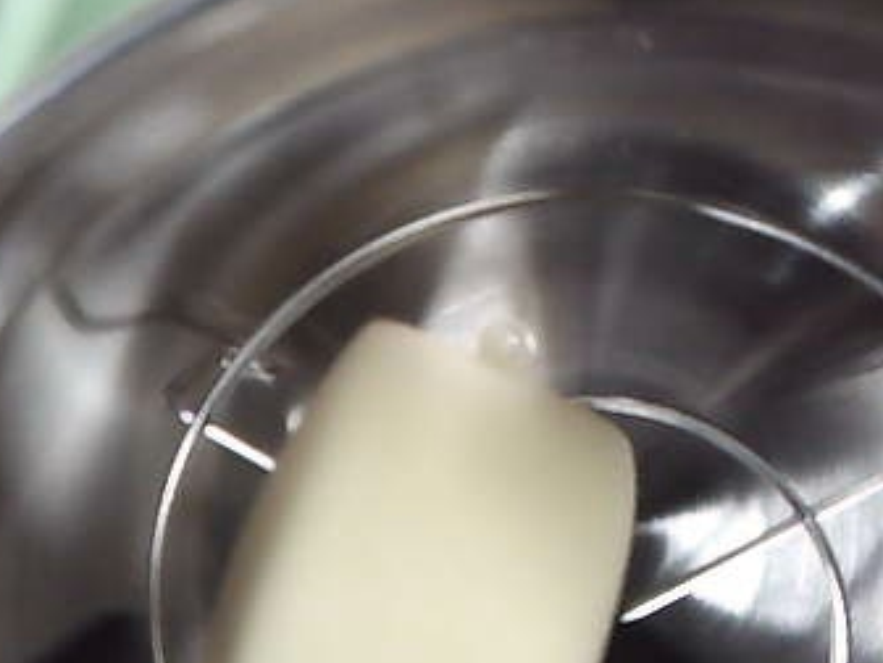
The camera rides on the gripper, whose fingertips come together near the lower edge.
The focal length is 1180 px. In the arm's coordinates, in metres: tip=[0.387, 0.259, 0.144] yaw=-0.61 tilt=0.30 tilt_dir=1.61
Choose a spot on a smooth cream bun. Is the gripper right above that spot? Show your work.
Smooth cream bun: pixel (406, 635)
Going straight down, the gripper lands at: (369, 649)
Offset right in the picture ≈ 0.006 m
Offset up in the picture ≈ 0.008 m
Picture right, in the arm's axes = (cos(yaw), sin(yaw)) = (cos(-0.61), sin(-0.61)) = (0.820, -0.573)
Picture up, in the arm's axes = (-sin(yaw), cos(yaw)) = (0.573, 0.820)
Move = offset right * picture right + offset up * picture up = 0.006 * (0.820, -0.573) + 0.008 * (0.573, 0.820) = (0.010, 0.003) m
Target = tip + move = (0.387, 0.259) + (0.010, 0.003) = (0.397, 0.262) m
Length of the move = sqrt(0.010^2 + 0.003^2) = 0.010 m
Lined up (within 0.02 m)? 0.010 < 0.02, so yes
